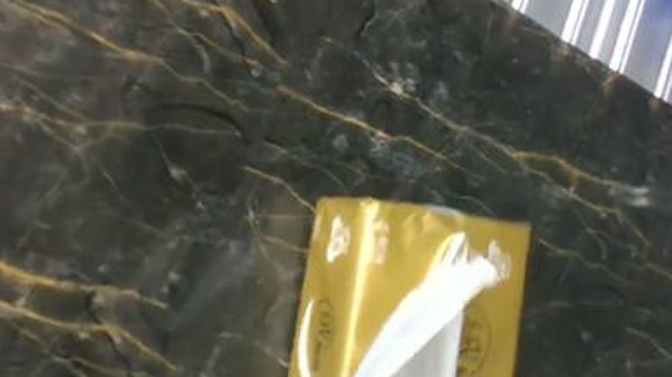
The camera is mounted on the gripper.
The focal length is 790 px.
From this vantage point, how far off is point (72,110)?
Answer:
The depth is 323 mm.
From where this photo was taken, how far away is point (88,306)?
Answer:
325 mm, roughly.
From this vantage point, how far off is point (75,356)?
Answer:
Looks like 323 mm.
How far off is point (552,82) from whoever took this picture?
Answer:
Close to 439 mm.
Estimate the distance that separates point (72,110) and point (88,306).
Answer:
Approximately 80 mm.
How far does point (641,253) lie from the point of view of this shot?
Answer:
469 mm, roughly.
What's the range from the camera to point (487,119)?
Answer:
It's about 418 mm away.
